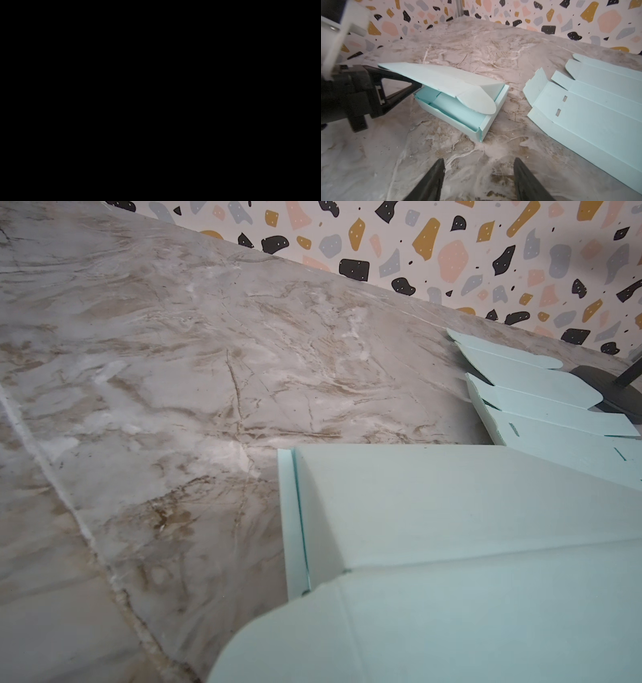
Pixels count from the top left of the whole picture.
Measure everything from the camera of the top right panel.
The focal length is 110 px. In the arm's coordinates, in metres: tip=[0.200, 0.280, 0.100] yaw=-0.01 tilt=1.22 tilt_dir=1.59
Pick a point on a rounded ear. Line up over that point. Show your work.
Rounded ear: at (477, 101)
Going straight down, the gripper lands at: (482, 183)
Offset right in the image ≈ 0.000 m
Offset up in the image ≈ 0.053 m
Image right, in the arm's axes = (cos(yaw), sin(yaw)) = (cos(-0.01), sin(-0.01)) = (1.000, -0.010)
Image up, in the arm's axes = (-sin(yaw), cos(yaw)) = (0.010, 1.000)
Move = offset right · image right + offset up · image up = 0.000 · (1.000, -0.010) + 0.053 · (0.010, 1.000) = (0.001, 0.053) m
New position = tip + move = (0.200, 0.280) + (0.001, 0.053) = (0.201, 0.333) m
Distance to move = √(0.001² + 0.053²) = 0.053 m
Lined up to begin with (within 0.02 m)? 0.053 ≥ 0.02, so no
